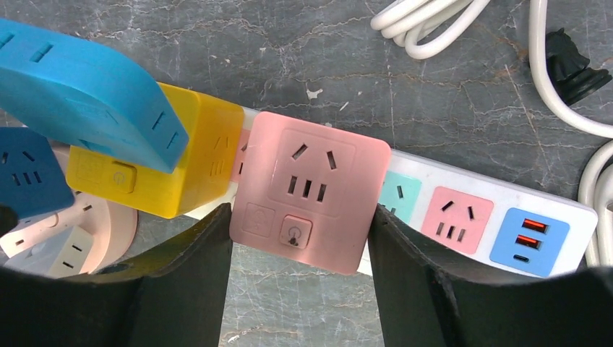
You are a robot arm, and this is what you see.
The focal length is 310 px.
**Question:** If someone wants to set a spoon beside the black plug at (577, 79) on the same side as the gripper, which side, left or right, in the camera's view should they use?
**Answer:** Left

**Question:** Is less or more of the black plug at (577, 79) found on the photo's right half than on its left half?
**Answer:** More

